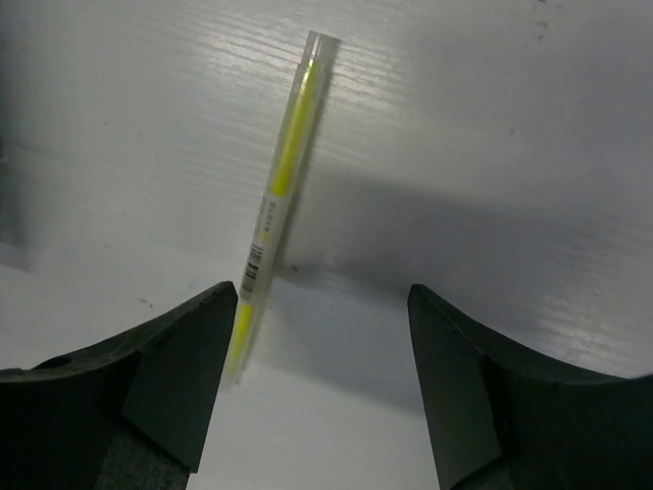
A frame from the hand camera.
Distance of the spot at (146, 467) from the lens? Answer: Estimated at 83 millimeters.
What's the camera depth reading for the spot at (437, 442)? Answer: 107 millimeters or so.
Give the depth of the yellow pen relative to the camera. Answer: It's roughly 143 millimeters from the lens.
